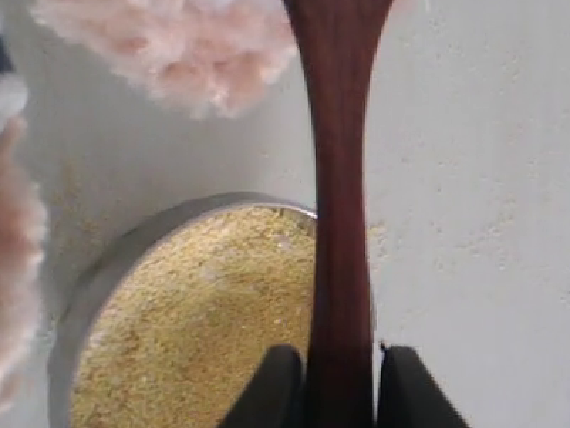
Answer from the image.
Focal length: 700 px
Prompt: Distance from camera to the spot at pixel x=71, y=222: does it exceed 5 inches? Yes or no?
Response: yes

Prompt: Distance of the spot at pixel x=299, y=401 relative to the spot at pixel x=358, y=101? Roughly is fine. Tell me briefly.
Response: Approximately 2 inches.

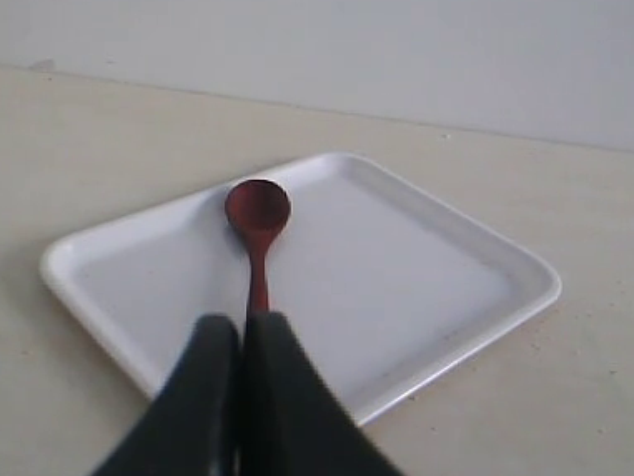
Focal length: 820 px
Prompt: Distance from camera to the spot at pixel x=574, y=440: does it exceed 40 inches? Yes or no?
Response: no

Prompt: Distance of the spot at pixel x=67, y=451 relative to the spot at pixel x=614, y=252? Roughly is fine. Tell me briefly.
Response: Approximately 15 inches.

